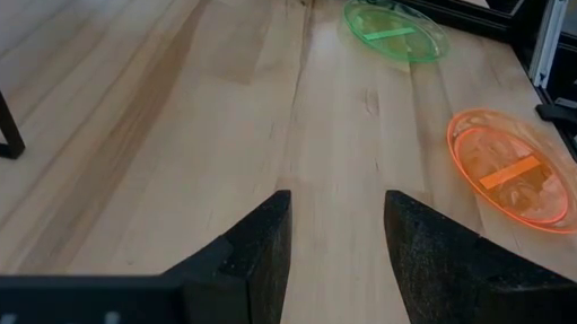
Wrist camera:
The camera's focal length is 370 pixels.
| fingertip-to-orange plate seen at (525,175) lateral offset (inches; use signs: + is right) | 8 |
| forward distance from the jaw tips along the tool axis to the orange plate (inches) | 10 |
